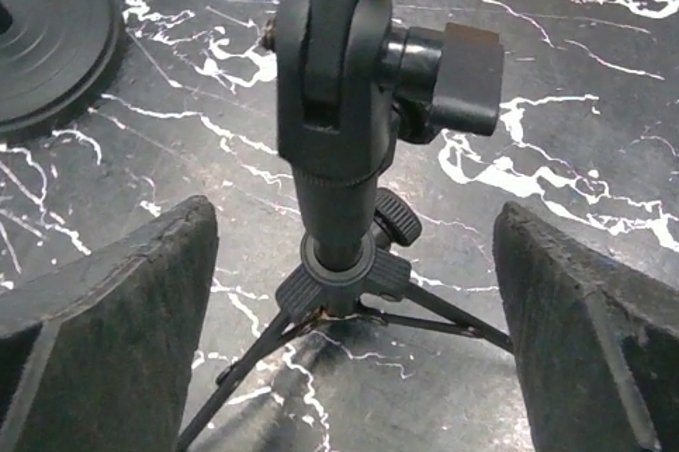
Pushing the small black tripod stand located at (384,83) to the tall black stand located at (11,34) moves it, in depth from the camera, farther
The sideways direction that takes the gripper away from the tall black stand located at (11,34) is right.
For the small black knob located at (397,219) versus the tall black stand located at (11,34) in the camera frame, the vertical direction is down.
Looking at the image, the small black knob located at (397,219) is positioned relative to the small black tripod stand located at (384,83) in this vertical direction: down.
from the camera's view, the small black knob located at (397,219) is, relative to the tall black stand located at (11,34), on the right.
In the photo, the small black tripod stand located at (384,83) appears, relative to the tall black stand located at (11,34), more to the right.
the depth move for the small black knob located at (397,219) to reach the tall black stand located at (11,34), relative to the camera, is farther
